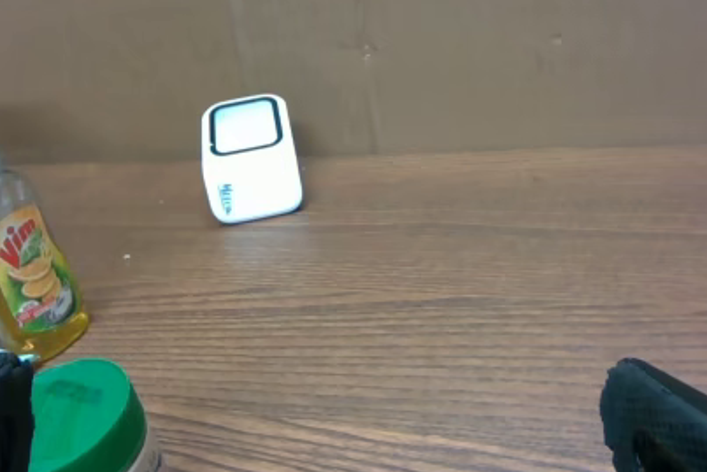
In a 180-degree rotated copy of this photo, is the gripper to the left of the green-lidded jar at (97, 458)?
yes
Does `assert z(the bottle at (11, 258)) >= z(the green-lidded jar)` pass, with z the distance along the camera's optical axis?
yes
If x were measured leftward from the right edge, which of the green-lidded jar and the image centre would have the higher x, the centre or the object?
the object
If the screen darkens row by row starting at the bottom, which of the bottle at (11, 258) or the green-lidded jar goes dark first?
the green-lidded jar
